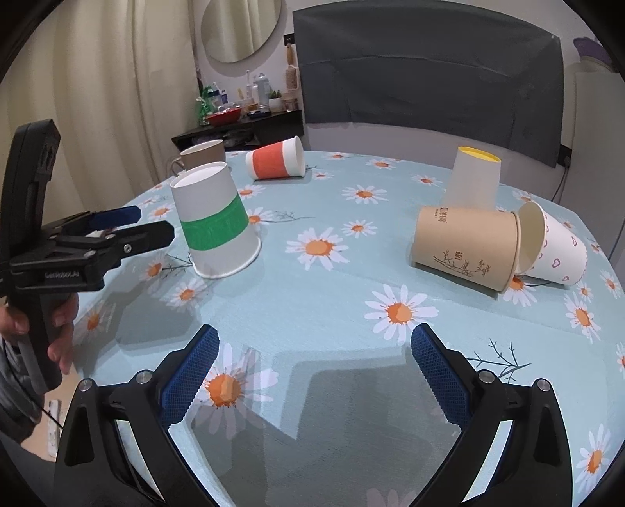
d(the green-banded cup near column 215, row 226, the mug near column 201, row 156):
33 centimeters.
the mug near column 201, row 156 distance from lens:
42 centimeters.
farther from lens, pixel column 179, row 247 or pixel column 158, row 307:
Pixel column 179, row 247.
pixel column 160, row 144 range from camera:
100 centimeters.
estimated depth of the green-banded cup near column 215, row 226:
19 centimeters.
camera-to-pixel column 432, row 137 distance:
78 centimeters.
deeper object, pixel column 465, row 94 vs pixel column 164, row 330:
Pixel column 465, row 94.
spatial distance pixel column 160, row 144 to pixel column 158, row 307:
125 centimeters.
